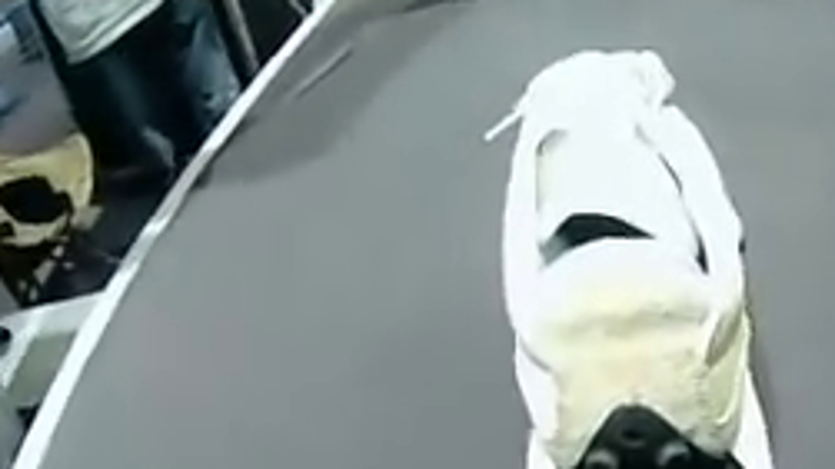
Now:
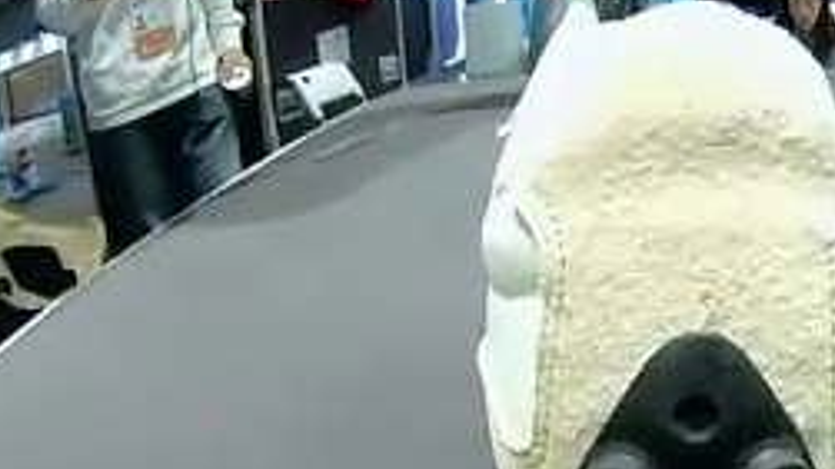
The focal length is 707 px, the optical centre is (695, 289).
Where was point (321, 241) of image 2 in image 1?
[340, 194]
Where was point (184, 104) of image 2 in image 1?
[158, 14]
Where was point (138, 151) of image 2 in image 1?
[118, 70]
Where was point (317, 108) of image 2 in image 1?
out of view
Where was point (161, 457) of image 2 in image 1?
[284, 429]
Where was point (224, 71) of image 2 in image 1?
out of view
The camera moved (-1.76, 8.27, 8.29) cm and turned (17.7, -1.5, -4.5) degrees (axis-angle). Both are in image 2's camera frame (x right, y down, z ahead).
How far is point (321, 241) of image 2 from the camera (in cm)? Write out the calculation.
Same point in image 1: (340, 194)
Lens distortion: too large to triangulate
Depth by eye ≈ 36.8 cm
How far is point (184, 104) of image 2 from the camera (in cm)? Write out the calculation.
Same point in image 1: (158, 14)
Lens distortion: too large to triangulate
Depth by eye ≈ 112.5 cm
